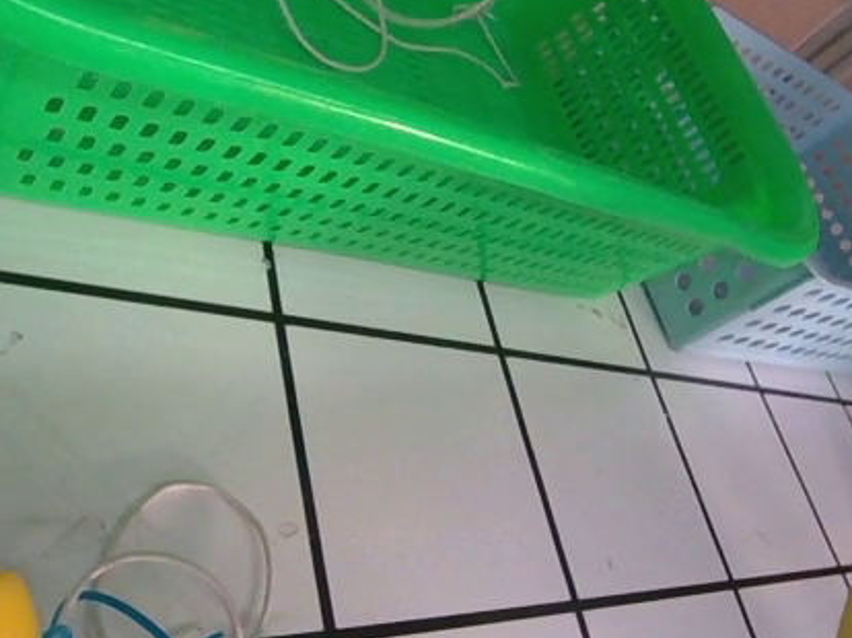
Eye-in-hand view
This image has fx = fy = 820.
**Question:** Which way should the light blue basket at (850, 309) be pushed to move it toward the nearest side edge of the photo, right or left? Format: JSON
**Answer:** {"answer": "right"}

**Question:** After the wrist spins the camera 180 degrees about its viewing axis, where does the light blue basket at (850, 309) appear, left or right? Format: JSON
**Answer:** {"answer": "left"}

